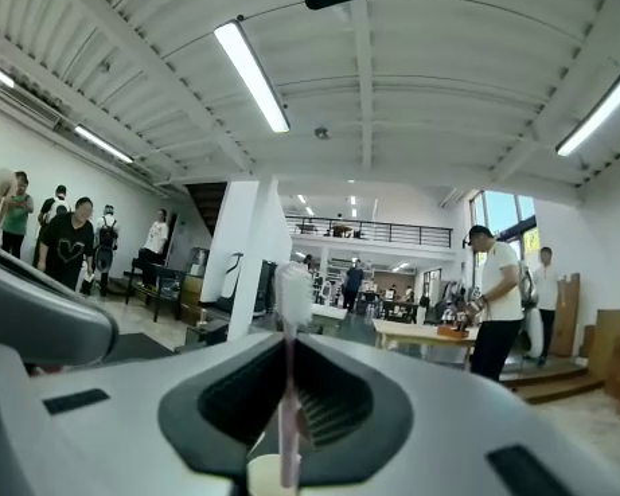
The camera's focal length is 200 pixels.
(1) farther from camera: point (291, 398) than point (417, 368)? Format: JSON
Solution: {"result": true}
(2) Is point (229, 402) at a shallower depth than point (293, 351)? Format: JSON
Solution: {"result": true}
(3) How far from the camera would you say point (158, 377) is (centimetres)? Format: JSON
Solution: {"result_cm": 5.5}
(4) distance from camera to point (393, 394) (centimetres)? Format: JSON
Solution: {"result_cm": 5.9}
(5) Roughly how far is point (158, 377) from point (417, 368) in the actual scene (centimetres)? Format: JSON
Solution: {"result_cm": 9.8}
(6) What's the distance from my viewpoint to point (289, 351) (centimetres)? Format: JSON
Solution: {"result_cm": 10.0}
